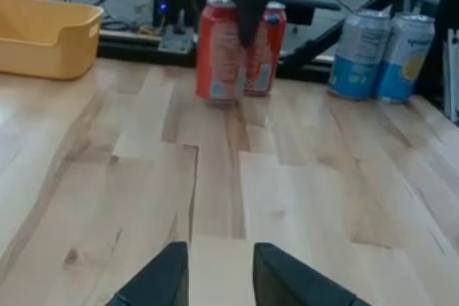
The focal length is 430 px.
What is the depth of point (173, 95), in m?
0.598
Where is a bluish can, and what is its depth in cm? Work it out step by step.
Position in the image: (363, 36)
Edges: (347, 96), (372, 10)
Size in the image = √((372 − 347)² + (96 − 10)²) = 90 px
Real size ≈ 12.4 cm
Depth = focal length × real size ÷ size in the image = 430 × 12.4 ÷ 90 = 59.2 cm
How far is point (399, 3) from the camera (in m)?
0.672
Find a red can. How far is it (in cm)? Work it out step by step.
Position in the image: (220, 55)
Edges: (197, 49), (241, 49)
Size in the image = 241 − 197 = 44 px
Real size ≈ 5.5 cm
Depth = focal length × real size ÷ size in the image = 430 × 5.5 ÷ 44 = 53.8 cm
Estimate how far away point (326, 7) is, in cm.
106.9
